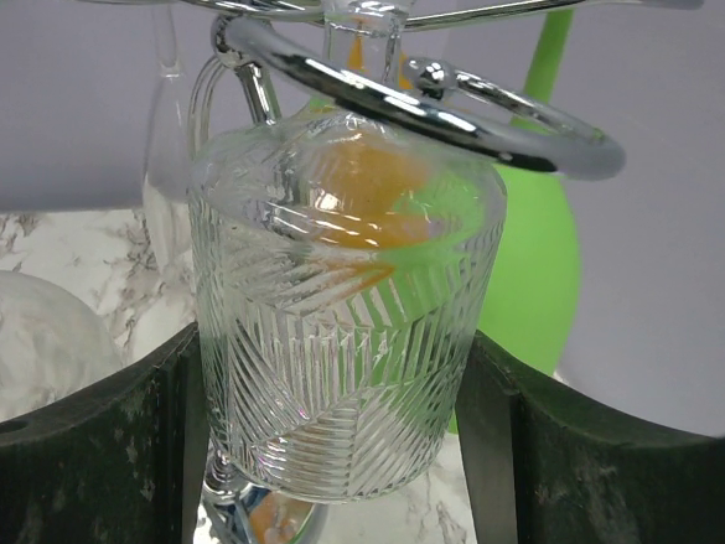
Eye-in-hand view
Seen from the camera, the surface at (232, 224) lies at a depth of 8.0 cm.
Between the surface at (415, 347) and the surface at (482, 41), the one closer to the camera is the surface at (415, 347).
Comparing how far the surface at (284, 486) and the surface at (117, 446) are from the camera, the farther is the surface at (284, 486).
From where the picture was taken, the surface at (450, 492) is about 37.5 cm away.
